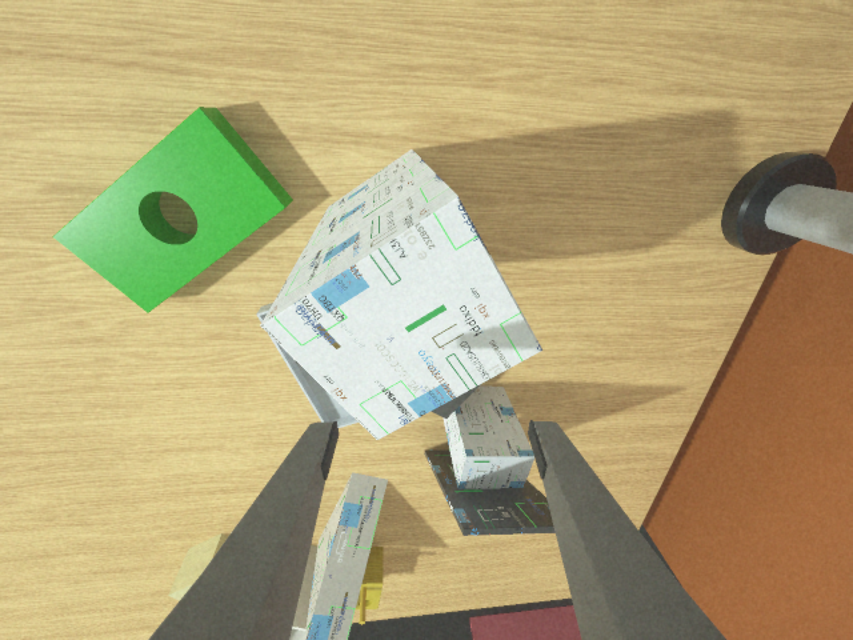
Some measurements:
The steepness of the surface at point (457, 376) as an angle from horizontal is 0 deg.
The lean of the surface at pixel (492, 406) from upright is 0 deg.
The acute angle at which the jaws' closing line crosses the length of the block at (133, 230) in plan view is 33 deg.
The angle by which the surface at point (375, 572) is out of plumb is 0 deg.
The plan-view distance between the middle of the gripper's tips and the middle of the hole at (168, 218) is 6.7 in.
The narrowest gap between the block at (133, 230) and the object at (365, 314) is 1.1 in.
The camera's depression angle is 61 deg.
